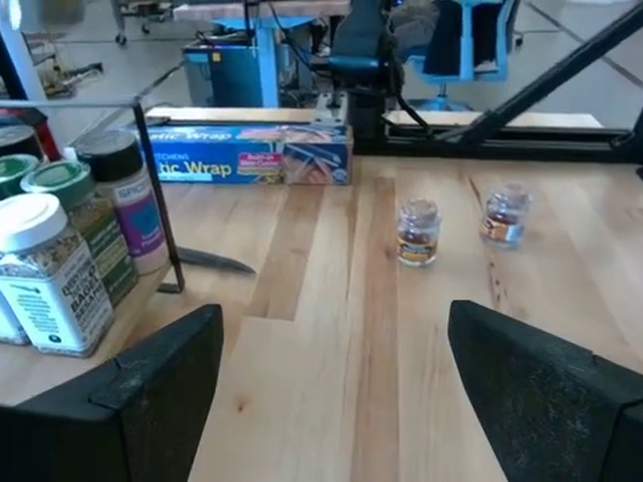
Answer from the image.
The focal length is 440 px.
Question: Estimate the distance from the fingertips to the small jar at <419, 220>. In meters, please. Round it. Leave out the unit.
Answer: 0.31

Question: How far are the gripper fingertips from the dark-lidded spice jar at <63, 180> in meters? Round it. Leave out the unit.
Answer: 0.24

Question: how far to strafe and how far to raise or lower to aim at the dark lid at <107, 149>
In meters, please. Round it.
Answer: 0.14 left, 0.02 up

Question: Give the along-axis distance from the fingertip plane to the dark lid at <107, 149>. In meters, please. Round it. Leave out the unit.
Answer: 0.21

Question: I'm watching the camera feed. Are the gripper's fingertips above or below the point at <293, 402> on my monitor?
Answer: above

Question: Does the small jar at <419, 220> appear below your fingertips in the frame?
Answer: no

